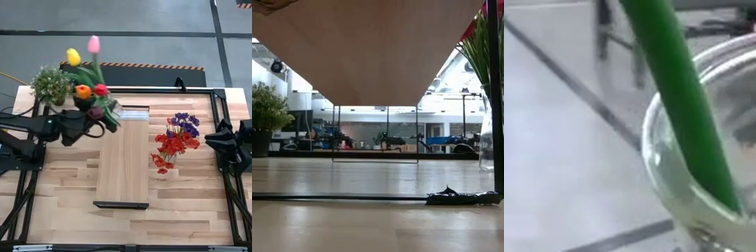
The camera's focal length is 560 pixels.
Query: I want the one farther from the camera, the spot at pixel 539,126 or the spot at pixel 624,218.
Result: the spot at pixel 539,126
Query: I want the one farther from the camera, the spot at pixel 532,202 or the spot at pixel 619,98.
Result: the spot at pixel 619,98
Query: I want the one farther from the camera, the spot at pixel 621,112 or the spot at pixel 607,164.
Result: the spot at pixel 621,112
